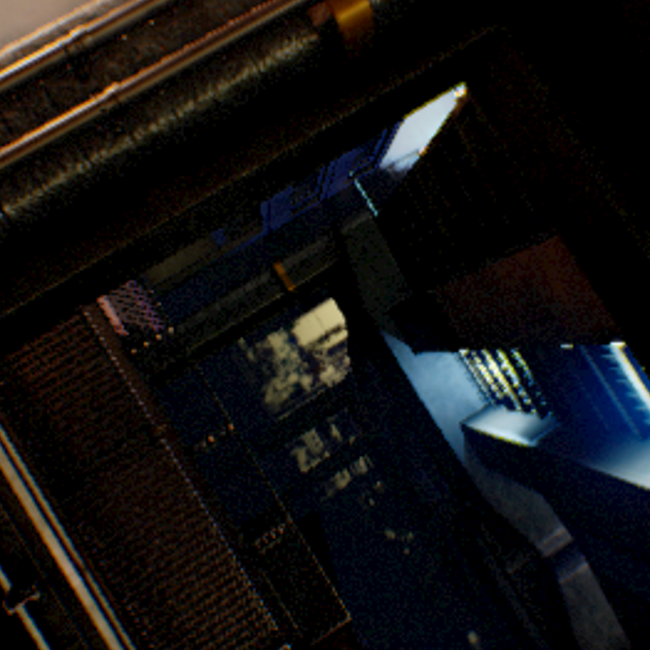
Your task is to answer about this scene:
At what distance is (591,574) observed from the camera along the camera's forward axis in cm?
3232

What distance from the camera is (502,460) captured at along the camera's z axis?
28.5m

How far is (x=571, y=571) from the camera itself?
32.3 meters

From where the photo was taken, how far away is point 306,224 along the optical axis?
63.6m

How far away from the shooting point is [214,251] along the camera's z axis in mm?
34980

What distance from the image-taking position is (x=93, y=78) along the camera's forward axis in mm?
6550

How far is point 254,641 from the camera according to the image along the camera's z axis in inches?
334

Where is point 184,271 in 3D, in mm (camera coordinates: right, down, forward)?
(-6127, -2416, 35068)

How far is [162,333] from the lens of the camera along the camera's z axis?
1782cm

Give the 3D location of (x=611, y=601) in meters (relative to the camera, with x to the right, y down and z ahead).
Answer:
(11.63, 11.13, 32.32)

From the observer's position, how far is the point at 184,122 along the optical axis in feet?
21.7

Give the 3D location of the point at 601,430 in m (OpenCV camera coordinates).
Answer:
(7.31, 2.74, 20.84)
